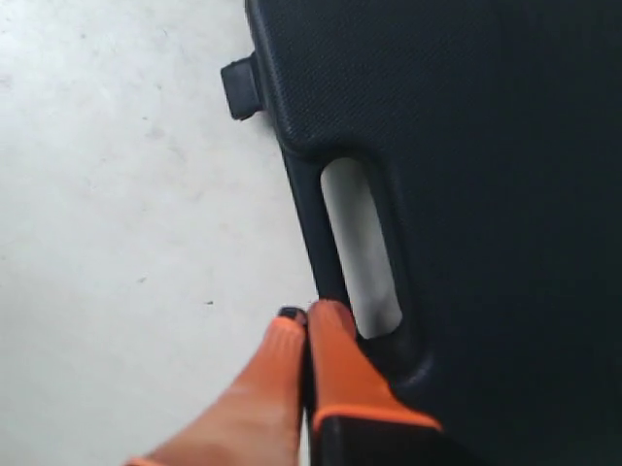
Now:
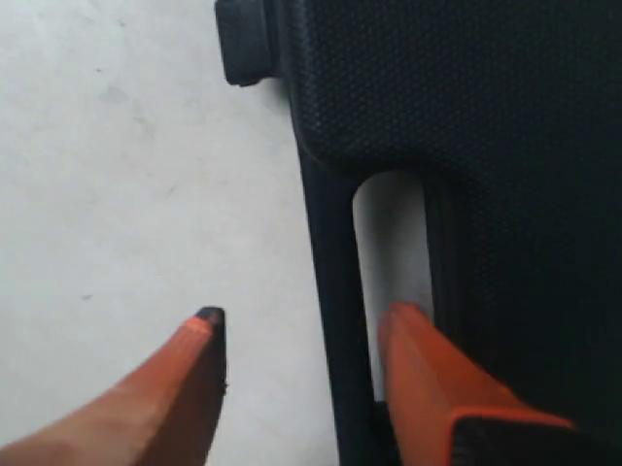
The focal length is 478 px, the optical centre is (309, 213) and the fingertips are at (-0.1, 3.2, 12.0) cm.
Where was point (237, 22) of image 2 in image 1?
[236, 80]
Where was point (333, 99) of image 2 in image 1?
[297, 112]
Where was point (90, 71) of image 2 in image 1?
[139, 119]
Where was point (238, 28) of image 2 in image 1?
[237, 84]
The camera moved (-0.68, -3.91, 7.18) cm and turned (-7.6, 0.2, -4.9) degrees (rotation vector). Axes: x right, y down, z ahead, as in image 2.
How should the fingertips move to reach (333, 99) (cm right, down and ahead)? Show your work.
In image 1: (297, 112)
Lens distortion: small
Corrected for the turn = (297, 112) rotated by (7.6, -0.2, 4.9) degrees = (307, 43)
Parallax in y = 43 - 99 = -56 px
Pixels from centre = 43 - 213 = -170 px
Depth = (focal length * move down - pixels from centre * move ahead) / parallax = (478 * (-3.91) - (-170) * 7.18) / (-56) = (-1868.98 - (-1220.6)) / (-56) = -648.38 / (-56) = 11.6 cm
Right of the camera = (x - centre x) * depth / focal length = (333 - 309) * 11.6 / 478 = 0.6 cm
Down from the camera = (y - centre y) * depth / focal length = (99 - 213) * 11.6 / 478 = -2.8 cm
From the fingertips = (right, down, depth) - fingertips = (0.6, -2.8, 11.6) - (-0.1, 3.2, 12.0) = (0.7, -6.0, -0.4) cm
If I closed now, would that point be between the fingertips? no
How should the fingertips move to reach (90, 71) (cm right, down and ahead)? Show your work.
In image 1: (139, 119)
Lens distortion: small
Corrected for the turn = (139, 119) rotated by (7.6, -0.2, 4.9) degrees = (142, 36)
Parallax in x = 142 - 90 = 52 px
Pixels from centre = 142 - 309 = -167 px
Depth = (focal length * move right - pixels from centre * move ahead) / parallax = (478 * (-0.68) - (-167) * 7.18) / 52 = (-325.04 - (-1199.06)) / 52 = 874.02 / 52 = 16.8 cm
Right of the camera = (x - centre x) * depth / focal length = (90 - 309) * 16.8 / 478 = -7.7 cm
Down from the camera = (y - centre y) * depth / focal length = (71 - 213) * 16.8 / 478 = -5.0 cm
From the fingertips = (right, down, depth) - fingertips = (-7.7, -5.0, 16.8) - (-0.1, 3.2, 12.0) = (-7.6, -8.2, 4.8) cm
If I closed now, would that point be between the fingertips? no
